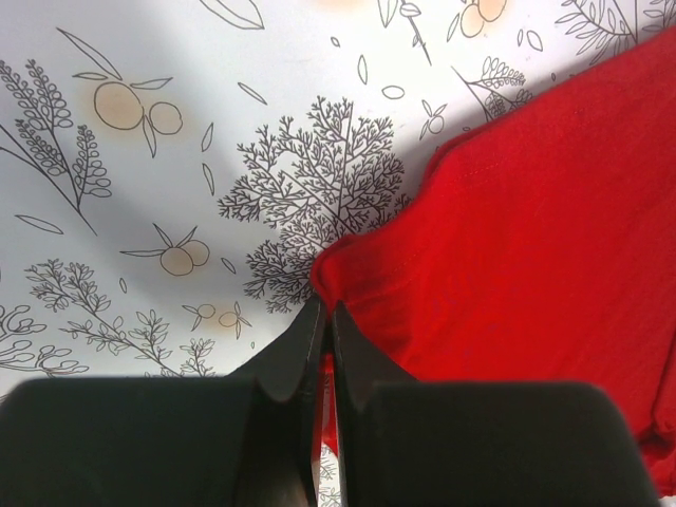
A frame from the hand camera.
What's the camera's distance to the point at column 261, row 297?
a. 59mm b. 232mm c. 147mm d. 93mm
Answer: c
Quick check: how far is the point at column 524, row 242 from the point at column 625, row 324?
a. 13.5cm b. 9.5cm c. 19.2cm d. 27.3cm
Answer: a
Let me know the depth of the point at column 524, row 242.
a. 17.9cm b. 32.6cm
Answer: a
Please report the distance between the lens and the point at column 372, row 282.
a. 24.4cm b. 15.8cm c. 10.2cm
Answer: b
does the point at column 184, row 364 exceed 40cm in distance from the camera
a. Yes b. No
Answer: b
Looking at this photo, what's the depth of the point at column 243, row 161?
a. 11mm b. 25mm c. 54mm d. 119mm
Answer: d
